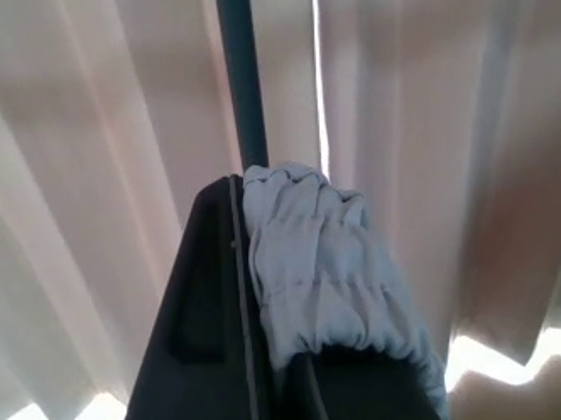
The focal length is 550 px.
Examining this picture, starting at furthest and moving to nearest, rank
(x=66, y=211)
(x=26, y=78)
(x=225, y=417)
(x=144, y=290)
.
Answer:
(x=144, y=290)
(x=66, y=211)
(x=26, y=78)
(x=225, y=417)

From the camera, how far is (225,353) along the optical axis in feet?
0.28

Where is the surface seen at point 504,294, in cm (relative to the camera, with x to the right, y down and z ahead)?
(40.5, 15.6, 108.4)

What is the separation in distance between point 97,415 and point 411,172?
0.89 m

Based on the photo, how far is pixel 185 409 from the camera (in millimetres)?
78

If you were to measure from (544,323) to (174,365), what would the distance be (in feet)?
4.00

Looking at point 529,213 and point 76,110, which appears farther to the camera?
point 529,213

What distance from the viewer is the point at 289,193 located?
11.1 cm

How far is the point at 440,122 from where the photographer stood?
0.76 metres

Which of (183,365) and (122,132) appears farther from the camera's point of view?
(122,132)

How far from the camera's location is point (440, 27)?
66.7 centimetres

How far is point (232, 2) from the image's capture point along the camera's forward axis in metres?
0.30

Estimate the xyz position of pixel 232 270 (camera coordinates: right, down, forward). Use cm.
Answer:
(-0.9, 1.1, 9.9)

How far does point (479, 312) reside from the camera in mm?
1124

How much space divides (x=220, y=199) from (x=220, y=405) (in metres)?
0.05

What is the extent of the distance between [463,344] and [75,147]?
0.89 meters

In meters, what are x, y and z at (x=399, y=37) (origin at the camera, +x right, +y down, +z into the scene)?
(0.134, -0.201, 0.673)

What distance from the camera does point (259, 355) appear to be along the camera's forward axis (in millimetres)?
86

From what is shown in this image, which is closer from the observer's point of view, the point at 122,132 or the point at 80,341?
the point at 122,132

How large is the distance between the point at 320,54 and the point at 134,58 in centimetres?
21.2

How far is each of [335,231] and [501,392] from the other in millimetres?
1234

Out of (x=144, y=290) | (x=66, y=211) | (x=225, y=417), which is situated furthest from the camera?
(x=144, y=290)

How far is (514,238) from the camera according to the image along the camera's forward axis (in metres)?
0.98
